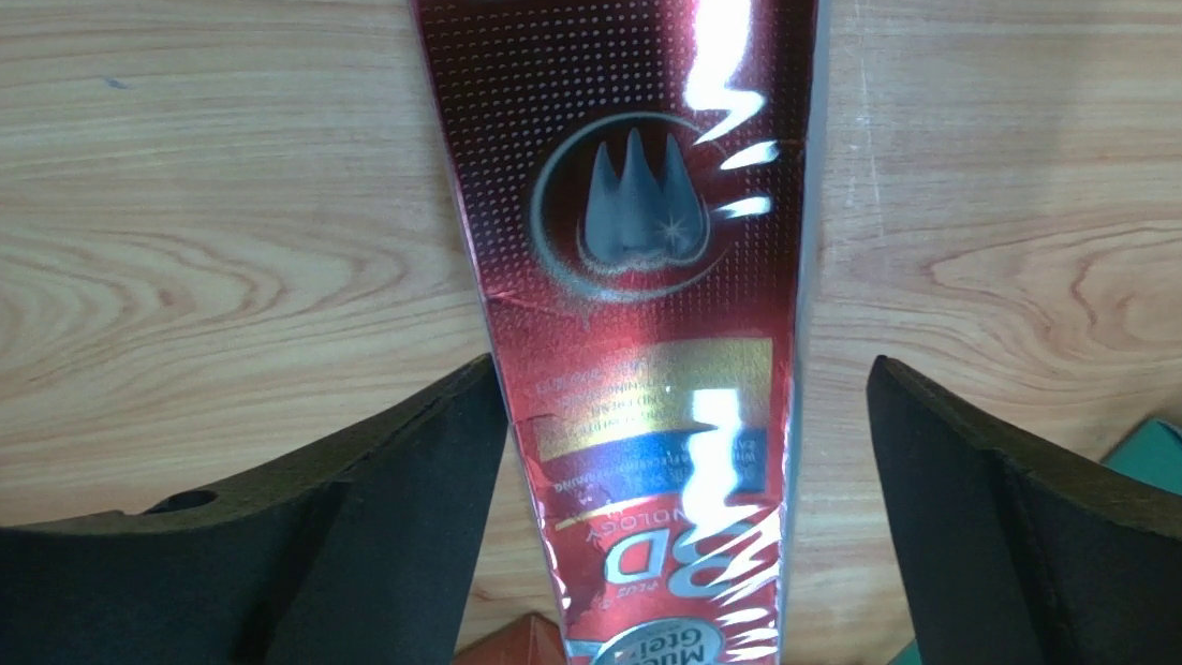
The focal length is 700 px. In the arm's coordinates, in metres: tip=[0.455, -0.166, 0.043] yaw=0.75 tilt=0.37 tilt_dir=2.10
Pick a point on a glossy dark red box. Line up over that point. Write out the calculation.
Glossy dark red box: at (643, 133)
Going straight down, the gripper lands at: (689, 374)
Offset right in the picture ≈ -0.009 m
Offset up in the picture ≈ 0.058 m
Picture right, in the arm's axes = (cos(yaw), sin(yaw)) = (cos(0.75), sin(0.75)) = (0.732, 0.682)
Picture up, in the arm's axes = (-sin(yaw), cos(yaw)) = (-0.682, 0.732)
Move = offset right × picture right + offset up × picture up = -0.009 × (0.732, 0.682) + 0.058 × (-0.682, 0.732) = (-0.046, 0.036) m
New position = tip + move = (0.455, -0.166) + (-0.046, 0.036) = (0.409, -0.130) m
Length of the move = √((-0.046)² + 0.036²) = 0.058 m
Lined up already (within 0.02 m)? 0.058 ≥ 0.02, so no
